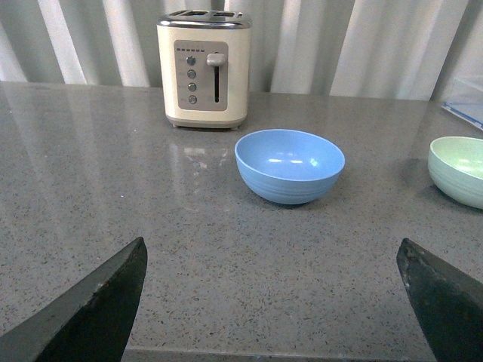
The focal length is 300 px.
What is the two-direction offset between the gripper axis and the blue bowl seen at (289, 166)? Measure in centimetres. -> right by 6.2 centimetres, down by 12.6 centimetres
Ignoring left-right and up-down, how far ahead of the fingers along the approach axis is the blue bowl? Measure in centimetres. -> 31.7 centimetres
